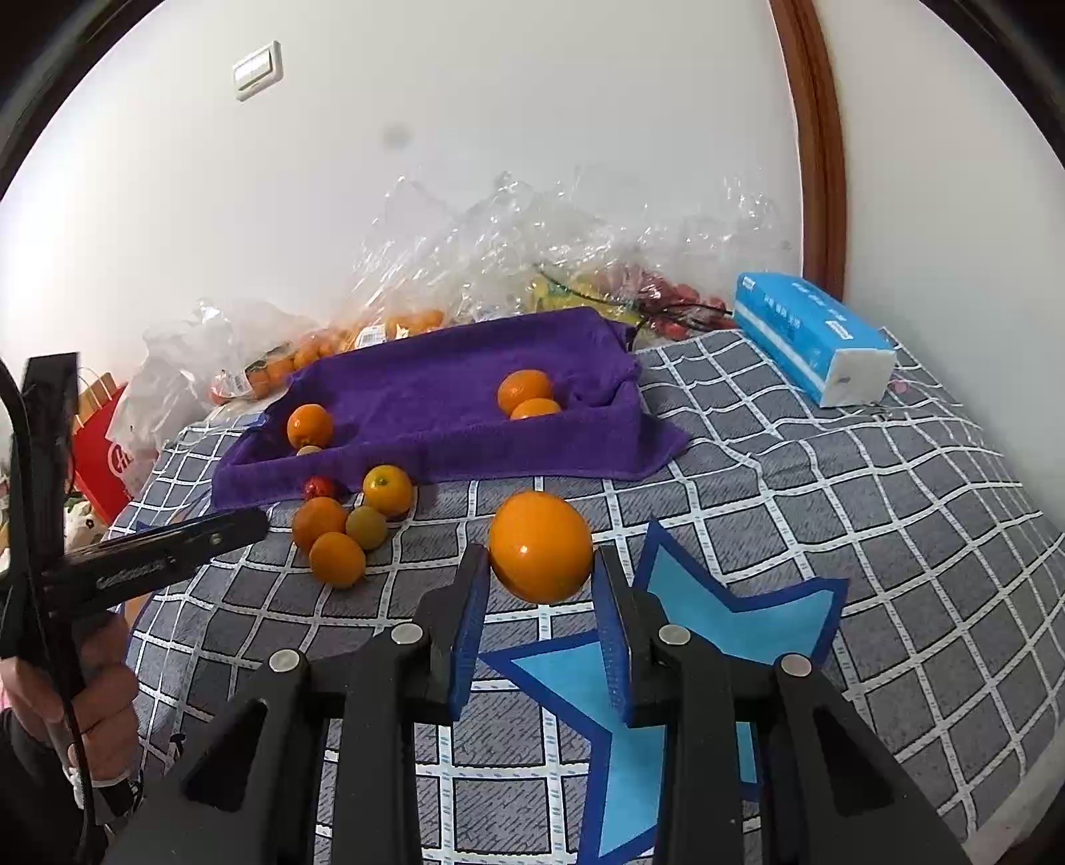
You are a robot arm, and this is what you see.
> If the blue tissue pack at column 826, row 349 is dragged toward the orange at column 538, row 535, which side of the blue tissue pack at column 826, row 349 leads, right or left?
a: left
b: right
a: left
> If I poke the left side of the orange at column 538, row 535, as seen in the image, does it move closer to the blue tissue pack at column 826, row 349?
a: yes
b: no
a: yes
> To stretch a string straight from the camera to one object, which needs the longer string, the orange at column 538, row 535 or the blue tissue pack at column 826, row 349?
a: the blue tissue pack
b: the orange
a: the blue tissue pack
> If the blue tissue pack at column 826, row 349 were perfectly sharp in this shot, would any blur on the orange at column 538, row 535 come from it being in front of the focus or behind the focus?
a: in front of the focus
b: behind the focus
a: in front of the focus
